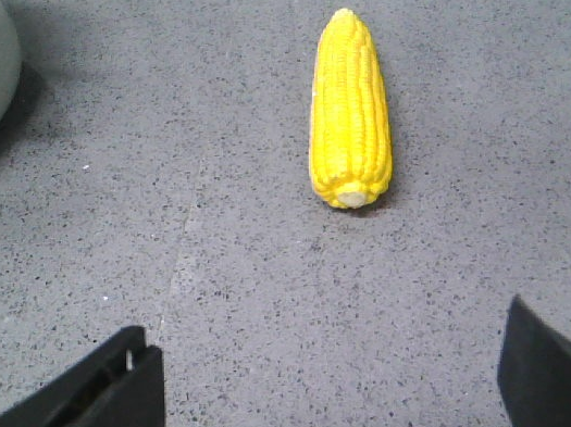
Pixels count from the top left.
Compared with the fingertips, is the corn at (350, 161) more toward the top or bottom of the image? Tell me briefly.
The corn at (350, 161) is nearer the top of the image than the fingertips.
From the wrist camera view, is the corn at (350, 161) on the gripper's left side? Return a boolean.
false
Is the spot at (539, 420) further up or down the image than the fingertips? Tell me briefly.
The spot at (539, 420) is further down in the image.
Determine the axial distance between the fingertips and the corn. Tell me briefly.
204 mm along the approach axis.
